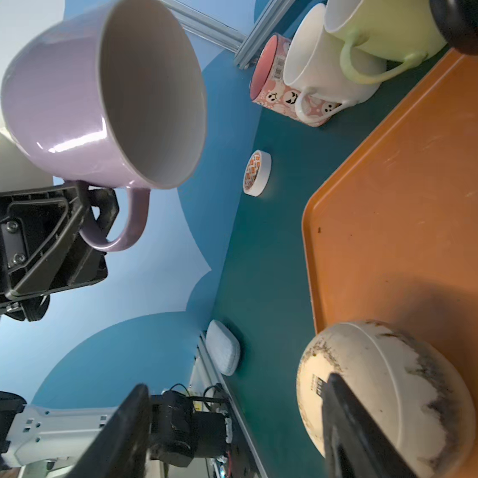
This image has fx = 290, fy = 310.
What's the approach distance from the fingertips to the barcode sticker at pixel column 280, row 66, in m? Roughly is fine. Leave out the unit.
0.36
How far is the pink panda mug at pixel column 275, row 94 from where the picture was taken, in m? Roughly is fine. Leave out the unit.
0.40
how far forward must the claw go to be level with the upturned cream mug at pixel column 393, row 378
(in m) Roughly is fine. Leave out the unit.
0.05
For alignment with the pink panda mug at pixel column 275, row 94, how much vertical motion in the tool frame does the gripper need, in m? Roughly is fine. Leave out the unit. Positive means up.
0.07
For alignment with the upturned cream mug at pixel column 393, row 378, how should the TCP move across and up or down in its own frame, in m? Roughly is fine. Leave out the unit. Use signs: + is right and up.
(0.10, -0.06)
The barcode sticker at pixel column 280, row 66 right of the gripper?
yes
